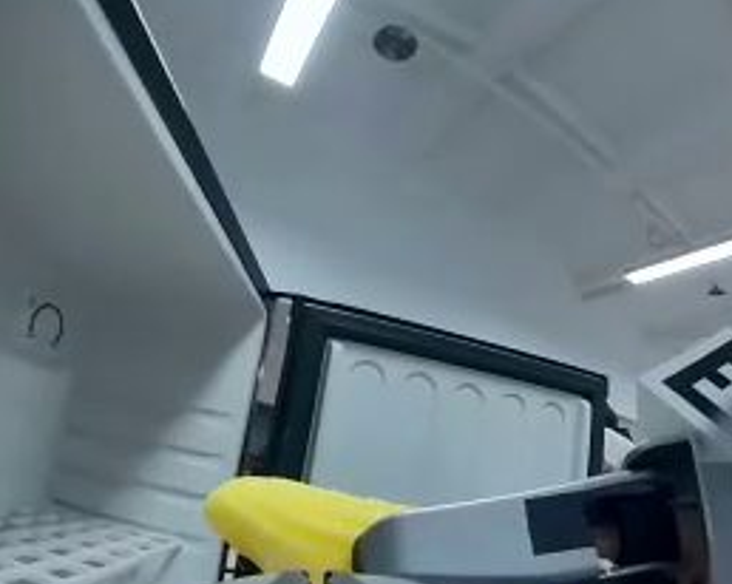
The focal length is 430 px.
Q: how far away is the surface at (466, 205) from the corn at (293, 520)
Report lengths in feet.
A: 12 feet
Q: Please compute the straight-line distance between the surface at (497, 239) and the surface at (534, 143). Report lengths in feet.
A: 3 feet
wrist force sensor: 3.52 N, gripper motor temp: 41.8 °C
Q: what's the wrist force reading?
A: 3.52 N
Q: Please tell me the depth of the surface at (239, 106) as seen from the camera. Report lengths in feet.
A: 10 feet
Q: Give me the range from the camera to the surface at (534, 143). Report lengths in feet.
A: 10 feet
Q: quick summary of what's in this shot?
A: An upward-tilted view of a gripper with a yellow, corn-like object next to a white-lined, fridge-like cabinet, with a ceiling and strip lights above.
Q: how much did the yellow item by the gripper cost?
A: Can't tell from a photo.
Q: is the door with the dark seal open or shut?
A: It's open.
